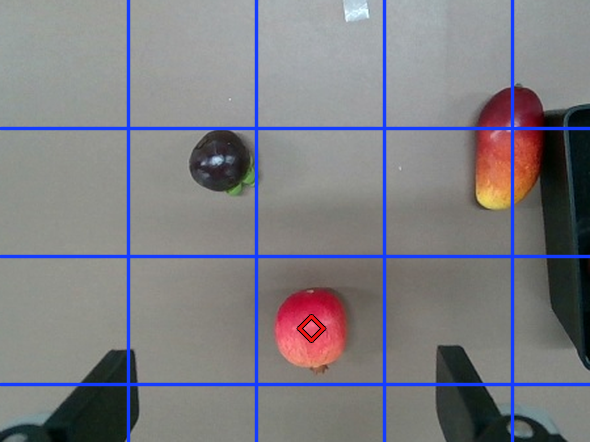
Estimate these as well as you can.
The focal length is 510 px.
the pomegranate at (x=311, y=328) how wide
2.8 inches.

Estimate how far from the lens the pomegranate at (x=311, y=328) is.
19.7 inches.

